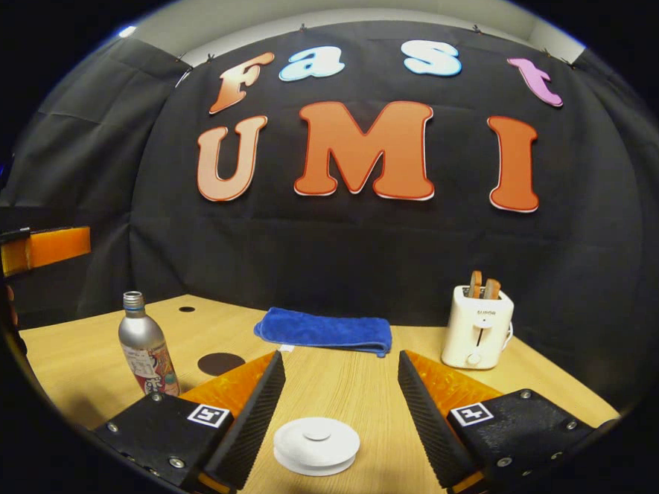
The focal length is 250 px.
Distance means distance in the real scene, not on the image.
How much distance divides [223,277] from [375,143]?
643mm

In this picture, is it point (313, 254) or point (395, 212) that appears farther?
point (313, 254)

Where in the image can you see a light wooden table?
[84,352]

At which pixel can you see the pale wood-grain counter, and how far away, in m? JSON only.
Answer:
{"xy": [351, 385], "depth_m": 0.350}

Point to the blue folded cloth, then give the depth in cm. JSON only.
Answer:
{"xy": [325, 330], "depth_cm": 55.2}

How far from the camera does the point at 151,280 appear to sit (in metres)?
0.77

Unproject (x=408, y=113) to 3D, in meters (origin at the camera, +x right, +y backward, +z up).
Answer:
(0.201, -0.502, 0.399)

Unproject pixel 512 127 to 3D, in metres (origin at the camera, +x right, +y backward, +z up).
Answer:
(0.487, -0.410, 0.374)

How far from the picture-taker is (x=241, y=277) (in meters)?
0.70

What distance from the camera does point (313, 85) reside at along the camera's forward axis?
0.56 m

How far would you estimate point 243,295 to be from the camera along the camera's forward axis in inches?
27.95

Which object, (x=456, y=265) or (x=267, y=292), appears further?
(x=267, y=292)

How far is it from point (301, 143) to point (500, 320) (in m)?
0.66

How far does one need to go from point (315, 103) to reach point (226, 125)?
32.1cm

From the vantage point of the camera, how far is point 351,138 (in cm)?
55.2

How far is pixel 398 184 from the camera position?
0.54 m

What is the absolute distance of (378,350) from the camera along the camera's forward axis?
47.6 centimetres

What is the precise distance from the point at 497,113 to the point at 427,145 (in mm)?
263

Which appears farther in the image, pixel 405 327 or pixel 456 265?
pixel 405 327

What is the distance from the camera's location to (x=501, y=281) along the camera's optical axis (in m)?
0.50
